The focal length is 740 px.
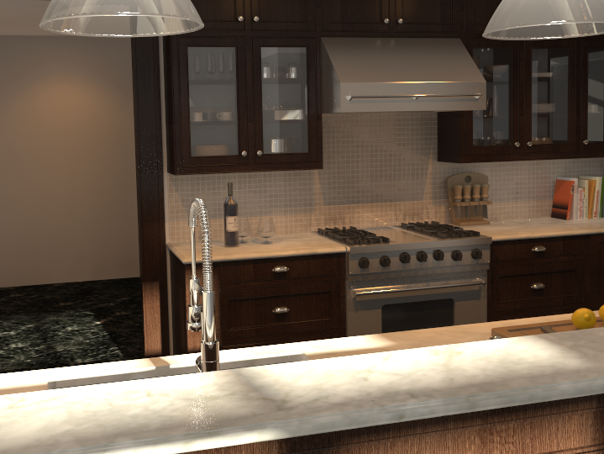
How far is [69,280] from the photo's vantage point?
25.6 feet

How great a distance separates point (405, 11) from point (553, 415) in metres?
3.48

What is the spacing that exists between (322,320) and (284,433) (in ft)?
9.78

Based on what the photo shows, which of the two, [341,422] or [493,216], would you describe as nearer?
[341,422]

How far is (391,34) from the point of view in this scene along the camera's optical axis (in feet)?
14.9

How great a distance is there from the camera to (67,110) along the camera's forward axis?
7584mm

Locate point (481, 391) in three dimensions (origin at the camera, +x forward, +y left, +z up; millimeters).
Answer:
(1458, -342, -312)

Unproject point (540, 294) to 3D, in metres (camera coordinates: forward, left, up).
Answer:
(4.74, -1.48, -0.42)

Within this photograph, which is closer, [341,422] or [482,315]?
[341,422]

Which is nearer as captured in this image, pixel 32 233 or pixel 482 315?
pixel 482 315

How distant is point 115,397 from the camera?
56.6 inches

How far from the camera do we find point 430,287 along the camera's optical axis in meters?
4.41

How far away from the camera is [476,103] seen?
4.44 meters

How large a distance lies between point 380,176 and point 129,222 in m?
3.84

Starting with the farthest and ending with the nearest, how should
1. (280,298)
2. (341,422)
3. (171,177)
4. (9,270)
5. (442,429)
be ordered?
(9,270)
(171,177)
(280,298)
(442,429)
(341,422)

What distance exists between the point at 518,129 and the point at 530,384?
366cm

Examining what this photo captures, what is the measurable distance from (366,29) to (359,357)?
3186 millimetres

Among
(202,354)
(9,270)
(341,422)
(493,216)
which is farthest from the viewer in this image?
(9,270)

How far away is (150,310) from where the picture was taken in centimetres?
457

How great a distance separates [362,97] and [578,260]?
1781mm

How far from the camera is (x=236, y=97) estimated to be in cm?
428

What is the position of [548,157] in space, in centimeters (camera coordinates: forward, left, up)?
(499, -163, 46)

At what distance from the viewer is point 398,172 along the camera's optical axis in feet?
16.4
